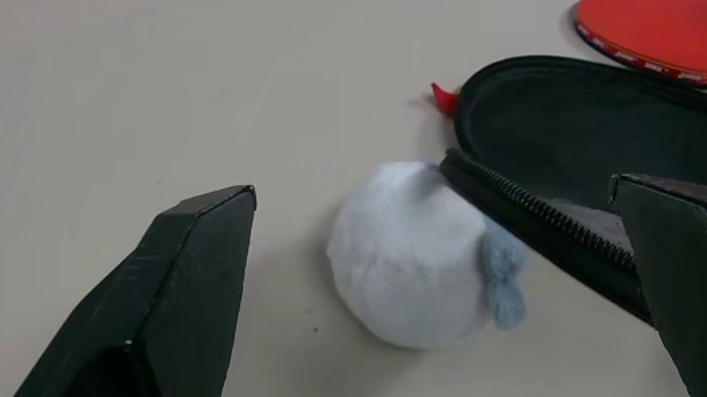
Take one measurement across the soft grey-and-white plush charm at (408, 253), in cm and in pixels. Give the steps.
Physical size: about 6.4 cm
Opposite edges: (347, 200), (487, 323)
Size in pixels = sqrt((487 - 347)^2 + (323 - 200)^2) = 186 px
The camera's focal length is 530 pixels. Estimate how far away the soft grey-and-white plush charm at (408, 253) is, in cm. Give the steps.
Distance from the camera = focal length * physical size / size in pixels = 530 * 6.4 / 186 = 18.2 cm
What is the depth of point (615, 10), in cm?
41.3
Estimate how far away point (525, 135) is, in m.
0.299
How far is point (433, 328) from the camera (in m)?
0.173
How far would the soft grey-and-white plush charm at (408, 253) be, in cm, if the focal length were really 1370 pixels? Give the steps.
Distance from the camera = focal length * physical size / size in pixels = 1370 * 6.4 / 186 = 47.1 cm
